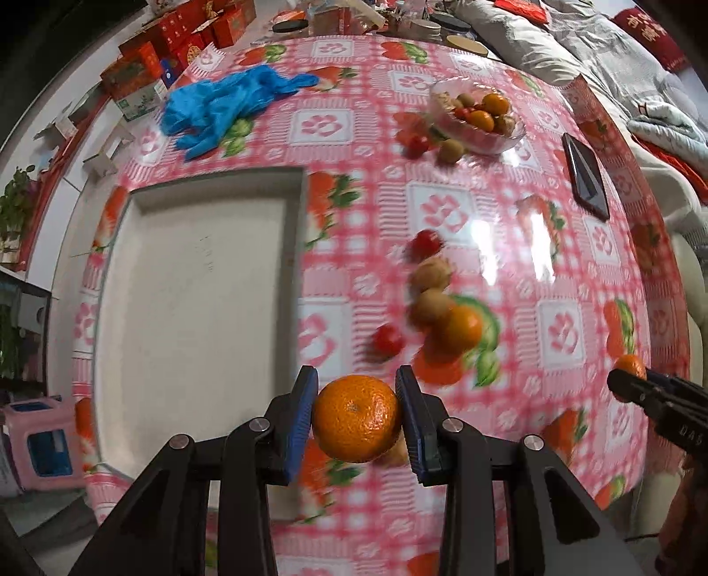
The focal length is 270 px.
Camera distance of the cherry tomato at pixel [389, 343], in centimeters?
20.2 centimeters
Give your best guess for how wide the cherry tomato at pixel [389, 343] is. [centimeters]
2.3 centimeters
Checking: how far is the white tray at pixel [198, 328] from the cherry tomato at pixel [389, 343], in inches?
6.5 inches
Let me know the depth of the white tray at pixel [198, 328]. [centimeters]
21.1 centimeters
